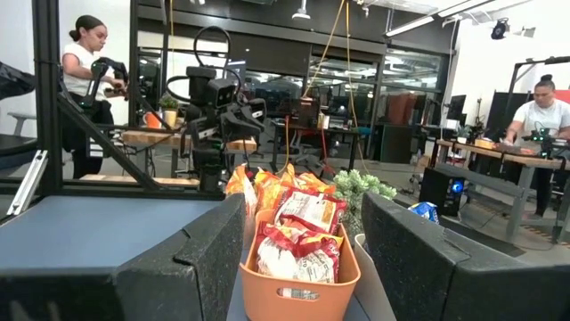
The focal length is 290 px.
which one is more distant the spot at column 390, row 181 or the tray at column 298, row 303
The spot at column 390, row 181 is the farther one.
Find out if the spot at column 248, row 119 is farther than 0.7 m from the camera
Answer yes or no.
No.
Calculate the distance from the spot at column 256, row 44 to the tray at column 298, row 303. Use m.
Approximately 3.93 m.
